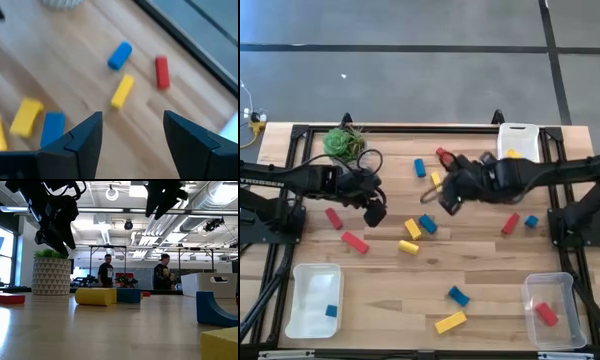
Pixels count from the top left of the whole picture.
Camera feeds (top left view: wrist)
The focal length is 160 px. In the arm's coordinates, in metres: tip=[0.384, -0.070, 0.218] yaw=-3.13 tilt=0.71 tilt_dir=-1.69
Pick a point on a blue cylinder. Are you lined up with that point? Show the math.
Blue cylinder: at (119, 54)
Where the gripper would land if lowered straight down: (110, 137)
Error right in the image ~ 0.013 m
Error up in the image ~ 0.174 m
Image right, in the arm's axes = (cos(yaw), sin(yaw)) = (cos(-3.13), sin(-3.13)) = (-1.000, -0.012)
Image up, in the arm's axes = (-sin(yaw), cos(yaw)) = (0.012, -1.000)
Move = error right * image right + error up * image up = 0.013 * (-1.000, -0.012) + 0.174 * (0.012, -1.000) = (-0.011, -0.174) m
Goal = tip + move = (0.384, -0.070) + (-0.011, -0.174) = (0.373, -0.244) m
Distance to move = sqrt((-0.011)**2 + (-0.174)**2) = 0.174 m
Lined up (within 0.02 m)? 0.174 >= 0.02, so no
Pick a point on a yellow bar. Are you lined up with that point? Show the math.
Yellow bar: at (122, 91)
Where the gripper would land if lowered straight down: (110, 137)
Error right in the image ~ 0.020 m
Error up in the image ~ 0.093 m
Image right, in the arm's axes = (cos(yaw), sin(yaw)) = (cos(-3.13), sin(-3.13)) = (-1.000, -0.012)
Image up, in the arm's axes = (-sin(yaw), cos(yaw)) = (0.012, -1.000)
Move = error right * image right + error up * image up = 0.020 * (-1.000, -0.012) + 0.093 * (0.012, -1.000) = (-0.019, -0.093) m
Goal = tip + move = (0.384, -0.070) + (-0.019, -0.093) = (0.365, -0.163) m
Distance to move = sqrt((-0.019)**2 + (-0.093)**2) = 0.095 m
Lined up (within 0.02 m)? 0.095 >= 0.02, so no
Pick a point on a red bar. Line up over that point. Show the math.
Red bar: at (162, 72)
Where the gripper would land if lowered straight down: (110, 137)
Error right in the image ~ 0.113 m
Error up in the image ~ 0.146 m
Image right, in the arm's axes = (cos(yaw), sin(yaw)) = (cos(-3.13), sin(-3.13)) = (-1.000, -0.012)
Image up, in the arm's axes = (-sin(yaw), cos(yaw)) = (0.012, -1.000)
Move = error right * image right + error up * image up = 0.113 * (-1.000, -0.012) + 0.146 * (0.012, -1.000) = (-0.111, -0.147) m
Goal = tip + move = (0.384, -0.070) + (-0.111, -0.147) = (0.273, -0.217) m
Distance to move = sqrt((-0.111)**2 + (-0.147)**2) = 0.184 m
Already lined up (within 0.02 m)? 0.184 >= 0.02, so no
